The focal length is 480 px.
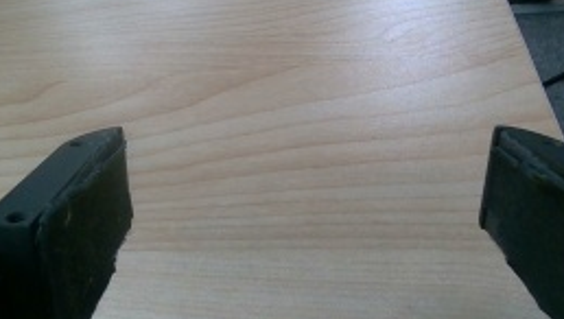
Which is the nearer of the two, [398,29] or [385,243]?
[385,243]

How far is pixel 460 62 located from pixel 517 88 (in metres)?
0.023

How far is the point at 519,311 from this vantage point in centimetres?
12.0

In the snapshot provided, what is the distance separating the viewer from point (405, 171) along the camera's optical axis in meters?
0.151

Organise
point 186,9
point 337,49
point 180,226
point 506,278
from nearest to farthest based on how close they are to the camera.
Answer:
1. point 506,278
2. point 180,226
3. point 337,49
4. point 186,9

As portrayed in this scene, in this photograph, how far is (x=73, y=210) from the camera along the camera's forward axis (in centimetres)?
7.3

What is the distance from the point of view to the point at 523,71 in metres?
0.172

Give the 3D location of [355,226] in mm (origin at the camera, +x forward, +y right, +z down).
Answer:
(141, 21, 19)

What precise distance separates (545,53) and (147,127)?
3.868ft

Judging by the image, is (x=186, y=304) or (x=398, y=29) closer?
(x=186, y=304)

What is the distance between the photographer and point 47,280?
0.217ft

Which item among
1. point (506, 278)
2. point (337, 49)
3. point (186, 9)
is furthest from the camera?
point (186, 9)

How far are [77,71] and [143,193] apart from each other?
88 millimetres

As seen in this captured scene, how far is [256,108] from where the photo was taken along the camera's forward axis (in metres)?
0.180

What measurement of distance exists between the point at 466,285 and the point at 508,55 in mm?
96

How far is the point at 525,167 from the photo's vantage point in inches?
3.24

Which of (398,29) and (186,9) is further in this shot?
(186,9)

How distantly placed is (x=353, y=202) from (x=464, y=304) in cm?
4.1

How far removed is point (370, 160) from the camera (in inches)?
6.13

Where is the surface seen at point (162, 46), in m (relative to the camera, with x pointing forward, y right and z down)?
(0.216, -0.055, -0.052)

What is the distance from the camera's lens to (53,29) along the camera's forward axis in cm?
24.4

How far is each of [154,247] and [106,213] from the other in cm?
6.6

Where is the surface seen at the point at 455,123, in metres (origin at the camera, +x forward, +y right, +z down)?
(0.161, 0.058, -0.012)
